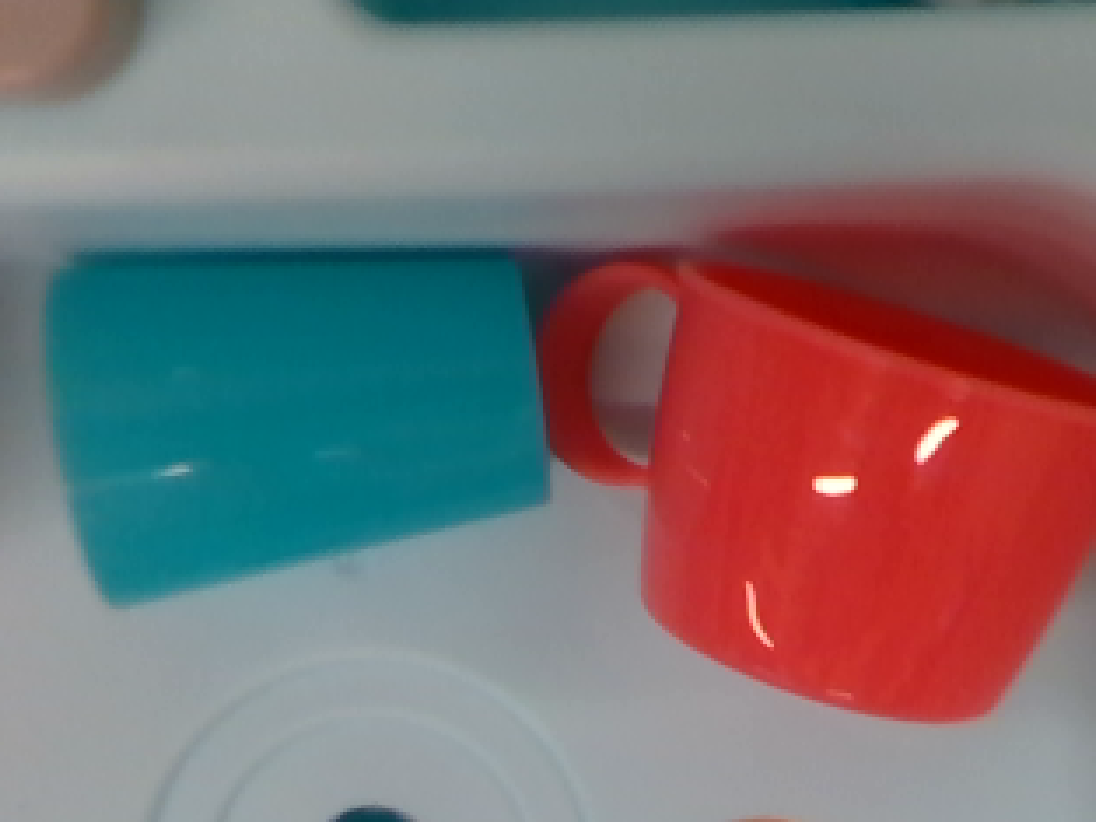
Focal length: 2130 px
I'm about to grab the teal cup at (260, 411). How wide is it, in inches?
Answer:
1.4
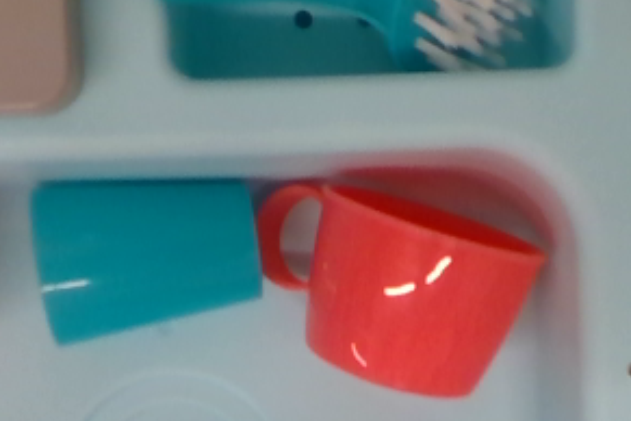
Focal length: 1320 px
I'm about to grab the red mug at (417, 289). How wide is it, in inches?
Answer:
1.7
